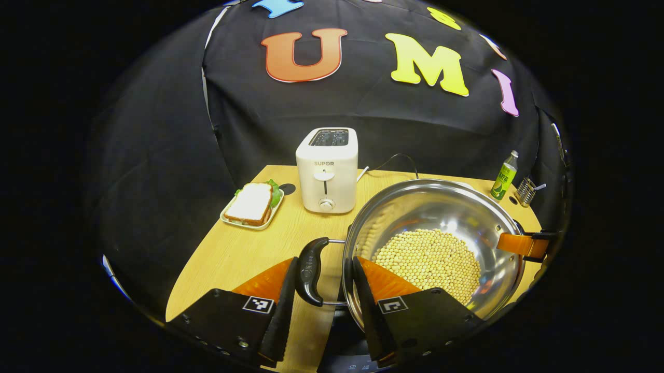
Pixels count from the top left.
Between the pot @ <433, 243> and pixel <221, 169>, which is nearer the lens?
the pot @ <433, 243>

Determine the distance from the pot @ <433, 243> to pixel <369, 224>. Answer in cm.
I get 11.3 cm.

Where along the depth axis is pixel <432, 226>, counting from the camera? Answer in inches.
About 8.6 in.

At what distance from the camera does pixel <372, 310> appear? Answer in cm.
Pixel <372, 310> sits about 6.4 cm away.

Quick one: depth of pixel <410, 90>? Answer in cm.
Estimated at 44.1 cm.

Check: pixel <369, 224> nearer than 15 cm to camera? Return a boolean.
False

